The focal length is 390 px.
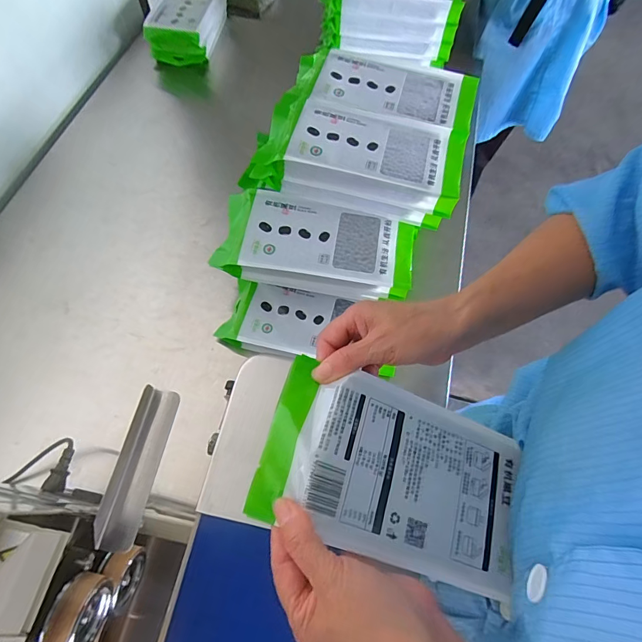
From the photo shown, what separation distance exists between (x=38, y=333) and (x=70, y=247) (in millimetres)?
160

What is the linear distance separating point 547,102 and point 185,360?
121.5 cm

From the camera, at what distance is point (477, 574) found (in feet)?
0.97

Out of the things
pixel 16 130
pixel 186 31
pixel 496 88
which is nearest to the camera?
pixel 16 130

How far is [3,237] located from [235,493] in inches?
25.33

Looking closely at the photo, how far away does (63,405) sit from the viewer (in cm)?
55.3

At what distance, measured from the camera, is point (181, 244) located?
2.206ft

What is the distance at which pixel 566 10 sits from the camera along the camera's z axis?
37.76 inches

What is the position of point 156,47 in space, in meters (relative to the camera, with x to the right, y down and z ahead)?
(-0.365, -0.609, 0.876)

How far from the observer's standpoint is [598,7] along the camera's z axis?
0.97 metres

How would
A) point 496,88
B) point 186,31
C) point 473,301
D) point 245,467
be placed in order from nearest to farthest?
point 473,301 → point 245,467 → point 186,31 → point 496,88

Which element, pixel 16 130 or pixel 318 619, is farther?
pixel 16 130

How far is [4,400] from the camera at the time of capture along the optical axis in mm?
557

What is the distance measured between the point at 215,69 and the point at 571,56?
0.94 m

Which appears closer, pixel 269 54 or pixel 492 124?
pixel 269 54

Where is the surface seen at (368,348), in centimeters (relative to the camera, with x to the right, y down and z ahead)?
(3.6, 2.1, 29.7)

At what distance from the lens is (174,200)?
0.71 meters

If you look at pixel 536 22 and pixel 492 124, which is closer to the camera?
pixel 536 22

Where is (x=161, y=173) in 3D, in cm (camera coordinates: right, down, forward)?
(-29.5, -27.2, 72.8)

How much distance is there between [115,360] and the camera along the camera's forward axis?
58.1cm

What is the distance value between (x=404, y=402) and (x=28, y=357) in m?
0.57

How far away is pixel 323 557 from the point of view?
0.24 m

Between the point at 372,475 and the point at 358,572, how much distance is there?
0.07 meters
